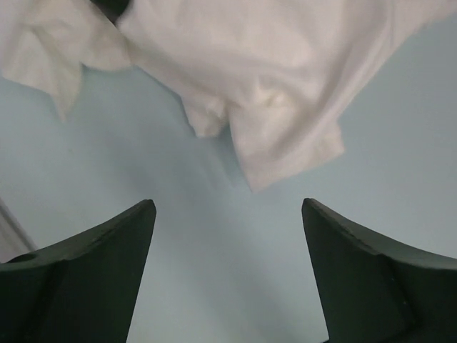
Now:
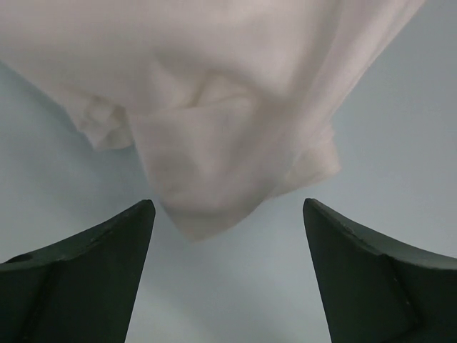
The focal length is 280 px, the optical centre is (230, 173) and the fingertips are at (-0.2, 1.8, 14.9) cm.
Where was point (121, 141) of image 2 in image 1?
[214, 131]
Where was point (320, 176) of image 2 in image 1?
[331, 156]
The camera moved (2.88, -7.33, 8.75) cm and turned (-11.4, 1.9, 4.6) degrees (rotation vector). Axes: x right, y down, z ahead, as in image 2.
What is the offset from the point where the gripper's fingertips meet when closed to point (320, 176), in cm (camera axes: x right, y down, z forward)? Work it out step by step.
In image 1: (331, 156)
Lens distortion: small
Corrected for the turn = (331, 156) rotated by (11.4, -1.9, -4.6) degrees = (320, 91)
Parallax in y = 91 - 176 = -85 px
Pixels from centre = 91 - 173 = -82 px
Depth = (focal length · move down - pixels from centre · move ahead) / parallax = (280 · (-7.33) - (-82) · 8.75) / (-85) = (-2052.4 - (-717.5)) / (-85) = -1334.9 / (-85) = 15.7 cm
Right of the camera = (x - centre x) · depth / focal length = (320 - 230) · 15.7 / 280 = 5.0 cm
Down from the camera = (y - centre y) · depth / focal length = (176 - 173) · 15.7 / 280 = 0.2 cm
From the fingertips = (right, down, depth) - fingertips = (5.0, 0.2, 15.7) - (-0.2, 1.8, 14.9) = (5.2, -1.6, 0.8) cm
Would the fingertips close on that exact spot? no
